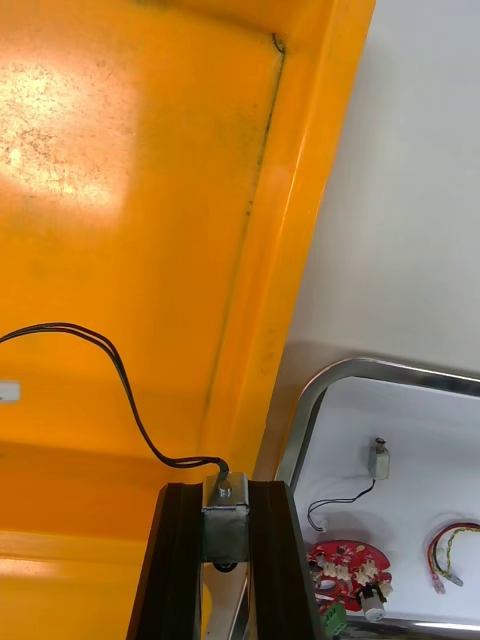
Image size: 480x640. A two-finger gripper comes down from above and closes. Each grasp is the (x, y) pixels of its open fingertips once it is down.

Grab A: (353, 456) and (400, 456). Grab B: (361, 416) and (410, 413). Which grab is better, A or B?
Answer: A

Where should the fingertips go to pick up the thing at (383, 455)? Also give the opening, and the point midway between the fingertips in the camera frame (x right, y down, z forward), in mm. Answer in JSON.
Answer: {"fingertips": [[355, 458], [398, 455]], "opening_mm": 33, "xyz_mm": [106, 106, 282]}

